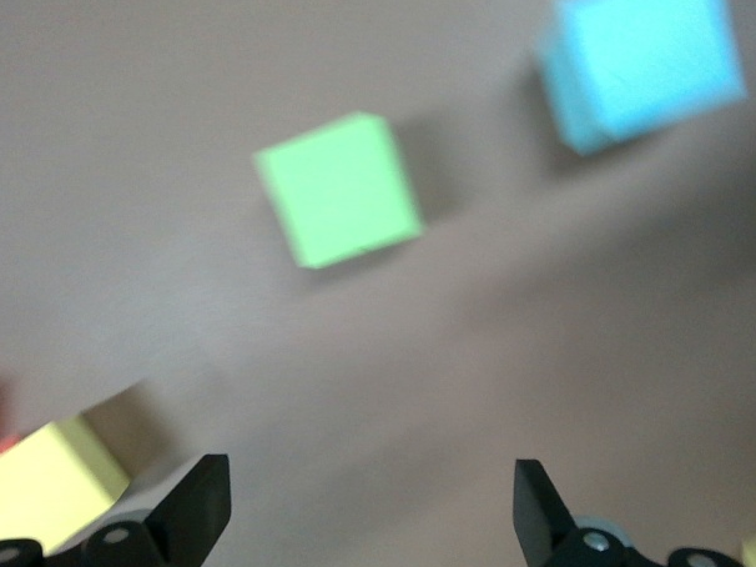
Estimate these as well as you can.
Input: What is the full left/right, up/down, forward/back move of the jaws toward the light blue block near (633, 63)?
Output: right 10.9cm, then up 16.0cm, then forward 5.6cm
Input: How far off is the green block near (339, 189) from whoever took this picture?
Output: 23.4cm
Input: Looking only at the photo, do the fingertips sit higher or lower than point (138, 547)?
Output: higher
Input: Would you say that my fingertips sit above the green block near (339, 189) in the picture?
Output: no
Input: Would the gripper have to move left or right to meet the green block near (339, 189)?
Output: left
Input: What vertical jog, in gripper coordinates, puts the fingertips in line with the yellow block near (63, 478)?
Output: down 5.6cm
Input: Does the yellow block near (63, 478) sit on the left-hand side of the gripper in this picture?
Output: yes
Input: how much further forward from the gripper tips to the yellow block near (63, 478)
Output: 12.0cm
